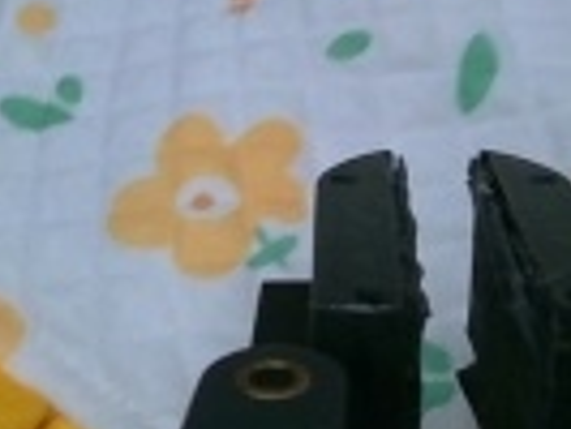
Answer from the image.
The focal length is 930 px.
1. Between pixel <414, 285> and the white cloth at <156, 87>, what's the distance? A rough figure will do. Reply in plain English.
Around 9 cm, point to point.
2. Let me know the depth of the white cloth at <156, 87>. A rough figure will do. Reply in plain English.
Close to 16 cm.
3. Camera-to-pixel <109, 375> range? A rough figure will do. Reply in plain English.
That's 11 cm.
